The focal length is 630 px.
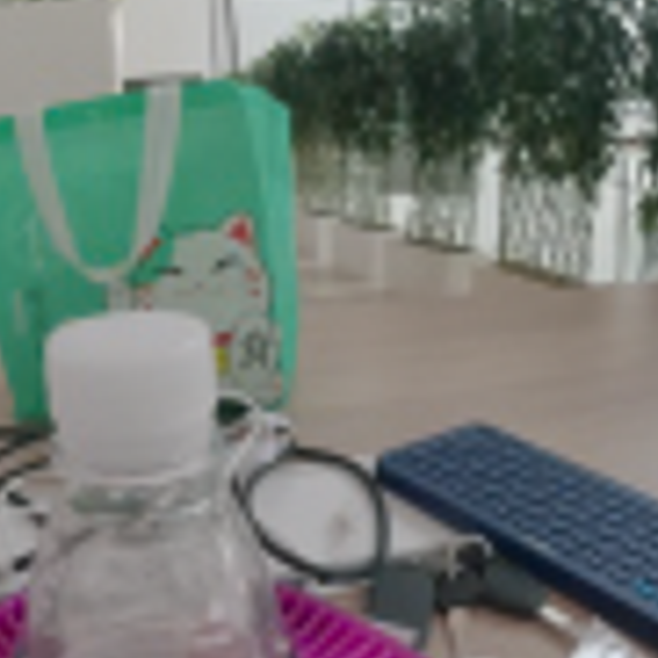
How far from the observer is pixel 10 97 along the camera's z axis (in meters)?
2.388

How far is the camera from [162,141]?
0.454 metres

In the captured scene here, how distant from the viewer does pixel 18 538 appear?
0.887ft

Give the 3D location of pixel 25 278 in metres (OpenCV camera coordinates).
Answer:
(-0.235, -0.041, 0.453)

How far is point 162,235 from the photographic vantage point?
0.471 metres

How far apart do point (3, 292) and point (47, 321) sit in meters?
0.044

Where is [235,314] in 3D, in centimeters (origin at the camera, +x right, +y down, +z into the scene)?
(-7.3, -1.2, 49.2)

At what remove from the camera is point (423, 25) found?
3207 mm

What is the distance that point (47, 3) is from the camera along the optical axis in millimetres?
2356

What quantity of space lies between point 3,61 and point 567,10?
2508mm

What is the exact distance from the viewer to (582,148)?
8.376 feet

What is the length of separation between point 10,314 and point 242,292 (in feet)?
0.611

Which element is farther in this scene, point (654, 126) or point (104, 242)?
point (654, 126)

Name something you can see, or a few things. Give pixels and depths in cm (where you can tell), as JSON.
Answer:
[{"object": "clear water bottle", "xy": [141, 639]}, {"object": "green bag", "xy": [119, 213], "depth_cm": 45.9}, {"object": "dark keyboard", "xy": [582, 531]}]

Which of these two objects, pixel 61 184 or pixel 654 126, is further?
pixel 654 126

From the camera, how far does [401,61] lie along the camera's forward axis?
3433 millimetres

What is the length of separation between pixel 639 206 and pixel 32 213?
2.684 m
